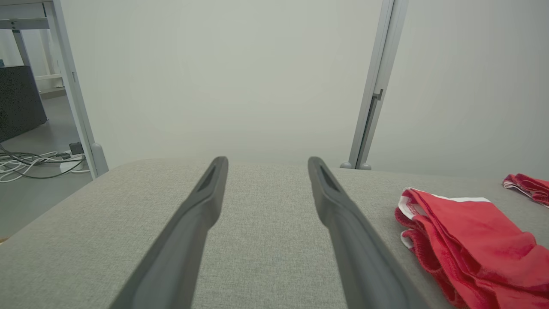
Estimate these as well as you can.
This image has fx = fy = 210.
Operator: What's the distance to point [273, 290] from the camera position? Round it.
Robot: 21 cm.
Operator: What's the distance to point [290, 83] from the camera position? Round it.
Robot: 68 cm.
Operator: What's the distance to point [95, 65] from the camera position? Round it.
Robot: 72 cm.
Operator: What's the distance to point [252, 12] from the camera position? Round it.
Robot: 61 cm.
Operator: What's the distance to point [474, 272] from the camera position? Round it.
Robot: 18 cm.
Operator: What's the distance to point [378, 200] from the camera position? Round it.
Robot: 35 cm.
